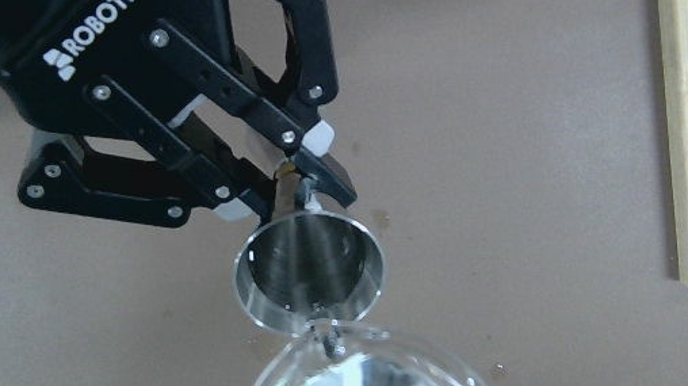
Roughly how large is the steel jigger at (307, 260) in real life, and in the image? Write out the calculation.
Real size ≈ 4.7 cm
Opposite edges: (252, 234), (379, 295)
Size in pixels = √((379 - 252)² + (295 - 234)²) = 141 px
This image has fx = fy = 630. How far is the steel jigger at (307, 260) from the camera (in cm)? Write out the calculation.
Depth = focal length × real size / size in pixels = 630 × 4.7 / 141 = 21.0 cm
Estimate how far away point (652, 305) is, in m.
0.444
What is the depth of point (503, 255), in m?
0.429
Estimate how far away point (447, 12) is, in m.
0.387
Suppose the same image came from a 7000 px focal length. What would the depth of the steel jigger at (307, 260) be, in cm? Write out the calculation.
Depth = focal length × real size / size in pixels = 7000 × 4.7 / 141 = 233.3 cm
